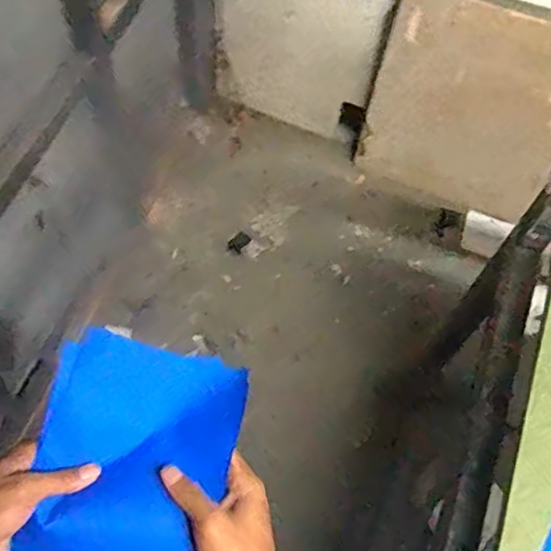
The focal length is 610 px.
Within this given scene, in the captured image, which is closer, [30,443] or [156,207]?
[30,443]

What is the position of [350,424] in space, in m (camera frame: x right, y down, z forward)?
(0.171, 0.342, 1.396)

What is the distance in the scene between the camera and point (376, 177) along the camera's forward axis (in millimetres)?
1827

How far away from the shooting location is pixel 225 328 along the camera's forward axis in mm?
1597

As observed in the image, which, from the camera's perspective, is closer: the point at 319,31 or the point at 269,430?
the point at 269,430

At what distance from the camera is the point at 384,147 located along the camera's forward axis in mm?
1763

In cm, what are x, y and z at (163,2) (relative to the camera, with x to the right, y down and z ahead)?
(-30.4, -73.4, 163.5)

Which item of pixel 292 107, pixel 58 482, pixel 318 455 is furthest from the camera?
pixel 292 107

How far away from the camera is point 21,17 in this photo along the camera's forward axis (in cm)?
103.1

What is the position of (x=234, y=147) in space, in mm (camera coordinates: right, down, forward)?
(-131, -408, 1931)

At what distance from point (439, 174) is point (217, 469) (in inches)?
56.82

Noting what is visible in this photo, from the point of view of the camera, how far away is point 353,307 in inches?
65.34

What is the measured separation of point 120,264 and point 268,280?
41.2cm

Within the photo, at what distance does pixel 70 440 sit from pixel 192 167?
152.5cm

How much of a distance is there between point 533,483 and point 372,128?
1242 mm

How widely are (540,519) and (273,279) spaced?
1120mm

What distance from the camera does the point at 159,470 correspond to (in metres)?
0.49

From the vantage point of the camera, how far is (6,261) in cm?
123.1

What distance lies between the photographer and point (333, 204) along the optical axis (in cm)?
183.2

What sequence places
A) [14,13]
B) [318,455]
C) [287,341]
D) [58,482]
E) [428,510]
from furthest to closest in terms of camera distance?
[287,341] → [318,455] → [428,510] → [14,13] → [58,482]

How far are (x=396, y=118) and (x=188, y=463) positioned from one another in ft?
4.56

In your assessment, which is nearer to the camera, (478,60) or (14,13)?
(14,13)

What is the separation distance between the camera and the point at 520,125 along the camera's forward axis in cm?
160.8
